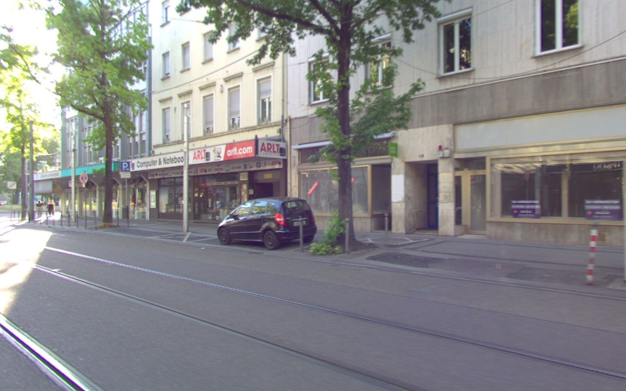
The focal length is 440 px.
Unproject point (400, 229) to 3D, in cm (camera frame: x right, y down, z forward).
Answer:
(324, 123, 1625)

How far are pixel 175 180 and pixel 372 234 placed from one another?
52.5 ft

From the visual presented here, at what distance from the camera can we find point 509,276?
8.85 meters

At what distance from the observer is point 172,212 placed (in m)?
28.9

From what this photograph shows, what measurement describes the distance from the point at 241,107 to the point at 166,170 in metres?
5.82

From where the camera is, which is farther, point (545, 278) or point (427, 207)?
point (427, 207)

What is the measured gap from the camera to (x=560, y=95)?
1231 cm

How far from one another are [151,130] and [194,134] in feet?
18.9

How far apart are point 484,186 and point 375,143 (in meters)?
5.95

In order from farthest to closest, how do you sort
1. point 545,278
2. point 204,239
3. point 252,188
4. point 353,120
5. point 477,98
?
point 252,188 > point 204,239 > point 477,98 > point 353,120 > point 545,278

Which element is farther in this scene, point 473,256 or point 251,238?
point 251,238

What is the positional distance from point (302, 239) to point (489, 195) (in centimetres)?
615

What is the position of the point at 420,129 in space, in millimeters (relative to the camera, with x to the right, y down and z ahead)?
(3842, -2282, 15614)

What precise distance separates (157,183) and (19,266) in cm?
1918

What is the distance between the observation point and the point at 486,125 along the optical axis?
14.0 m

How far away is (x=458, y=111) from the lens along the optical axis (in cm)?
1459

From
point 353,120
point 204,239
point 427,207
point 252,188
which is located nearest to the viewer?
point 353,120

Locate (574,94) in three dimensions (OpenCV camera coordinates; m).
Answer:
(7.34, -2.77, 12.05)

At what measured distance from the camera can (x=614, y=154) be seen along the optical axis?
11.5 metres

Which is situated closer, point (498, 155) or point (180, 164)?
point (498, 155)

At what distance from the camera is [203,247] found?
16274 millimetres

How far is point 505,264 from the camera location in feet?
33.1

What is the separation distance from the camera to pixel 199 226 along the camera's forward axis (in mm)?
26071
